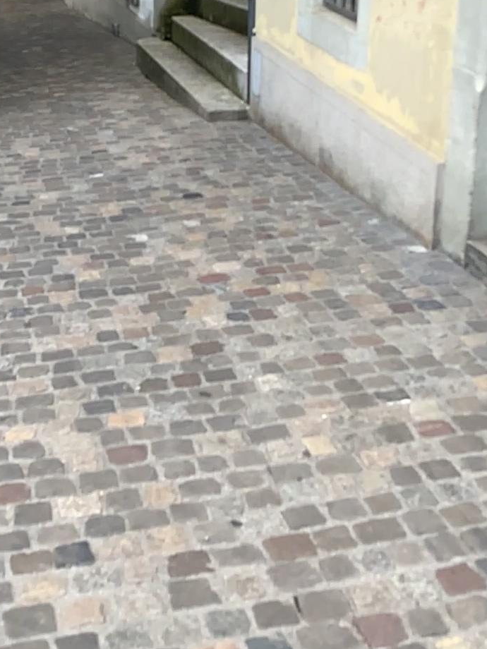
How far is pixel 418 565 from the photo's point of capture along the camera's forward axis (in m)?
2.41

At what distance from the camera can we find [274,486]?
8.91ft

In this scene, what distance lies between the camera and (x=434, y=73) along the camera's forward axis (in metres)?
4.11

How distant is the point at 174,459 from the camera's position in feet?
9.34

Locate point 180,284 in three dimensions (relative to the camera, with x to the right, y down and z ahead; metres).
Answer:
(-0.23, -0.14, 3.98)

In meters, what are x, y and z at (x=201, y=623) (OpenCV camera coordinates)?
(-0.08, 0.57, 2.25)

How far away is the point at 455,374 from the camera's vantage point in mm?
3259

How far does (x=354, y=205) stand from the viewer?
481 centimetres

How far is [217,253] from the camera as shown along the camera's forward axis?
4.27 meters

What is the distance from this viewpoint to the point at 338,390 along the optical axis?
319 cm

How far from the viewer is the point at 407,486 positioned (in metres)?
2.70
